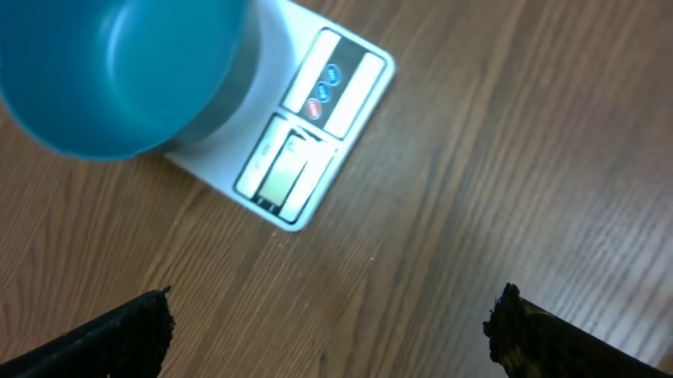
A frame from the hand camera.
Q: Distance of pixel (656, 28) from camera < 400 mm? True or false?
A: true
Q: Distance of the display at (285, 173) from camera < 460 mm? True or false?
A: true
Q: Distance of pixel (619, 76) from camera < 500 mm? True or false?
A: true
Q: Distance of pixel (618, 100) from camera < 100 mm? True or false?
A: false
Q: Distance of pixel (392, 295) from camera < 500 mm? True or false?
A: true
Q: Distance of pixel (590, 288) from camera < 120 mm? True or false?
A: false
